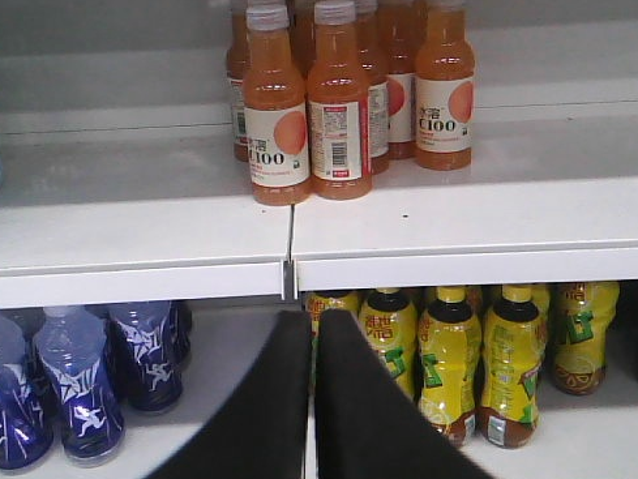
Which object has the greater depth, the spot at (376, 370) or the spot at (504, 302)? the spot at (504, 302)
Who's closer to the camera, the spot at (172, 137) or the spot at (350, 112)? the spot at (350, 112)
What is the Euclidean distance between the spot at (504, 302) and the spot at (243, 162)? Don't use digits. three hundred forty-one millimetres
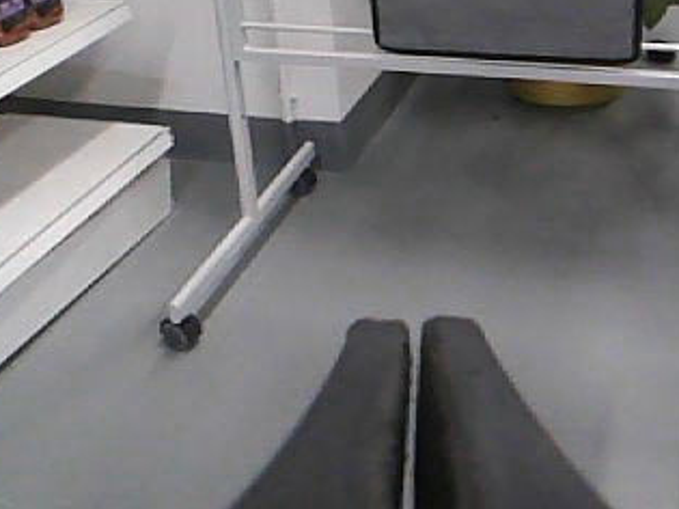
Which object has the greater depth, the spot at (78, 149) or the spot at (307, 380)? the spot at (78, 149)
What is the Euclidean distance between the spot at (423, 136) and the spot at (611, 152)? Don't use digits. four hundred eight millimetres
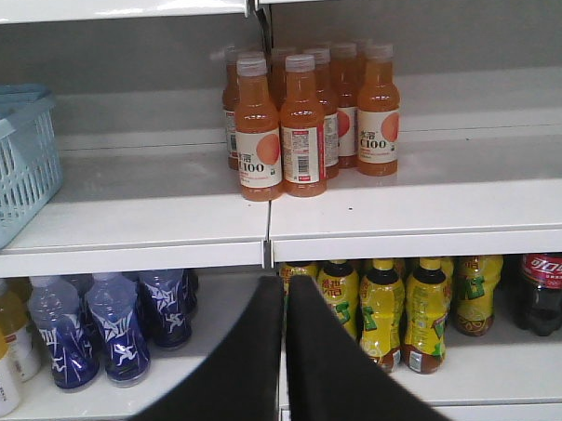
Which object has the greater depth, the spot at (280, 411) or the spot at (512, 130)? the spot at (512, 130)
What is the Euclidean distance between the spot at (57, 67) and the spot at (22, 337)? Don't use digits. four hundred sixty-four millimetres
